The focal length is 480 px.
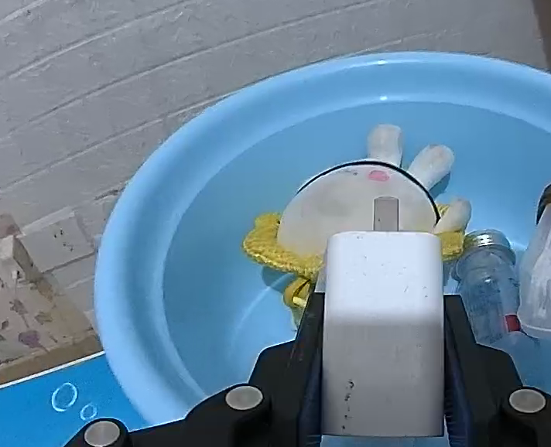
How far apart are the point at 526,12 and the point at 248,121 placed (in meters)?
0.740

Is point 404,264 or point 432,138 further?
point 432,138

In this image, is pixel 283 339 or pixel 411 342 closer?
pixel 411 342

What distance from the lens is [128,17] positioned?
0.562 m

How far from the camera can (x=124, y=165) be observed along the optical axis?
69.4 centimetres

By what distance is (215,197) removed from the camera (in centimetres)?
25.3

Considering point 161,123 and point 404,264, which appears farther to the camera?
point 161,123

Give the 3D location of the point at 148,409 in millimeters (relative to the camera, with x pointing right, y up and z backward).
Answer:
(-40, -55, -132)

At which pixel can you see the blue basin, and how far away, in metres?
[193,179], 0.246 metres

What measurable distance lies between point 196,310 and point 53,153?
534 mm

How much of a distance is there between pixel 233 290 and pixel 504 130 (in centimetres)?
17.7

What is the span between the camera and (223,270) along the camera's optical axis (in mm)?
249

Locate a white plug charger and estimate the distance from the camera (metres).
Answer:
(383,333), 0.089 metres

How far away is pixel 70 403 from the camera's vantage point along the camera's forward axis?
9.94 inches

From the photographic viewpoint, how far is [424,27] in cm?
69.6

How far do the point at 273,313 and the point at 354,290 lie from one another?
0.173 metres

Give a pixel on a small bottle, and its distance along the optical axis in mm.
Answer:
(487, 279), 197 mm

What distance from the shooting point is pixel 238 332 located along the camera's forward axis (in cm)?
24.4

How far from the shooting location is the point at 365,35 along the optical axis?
678 mm

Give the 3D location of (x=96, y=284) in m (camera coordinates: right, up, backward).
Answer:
(-0.072, -0.025, -0.178)

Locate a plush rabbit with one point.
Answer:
(371, 194)
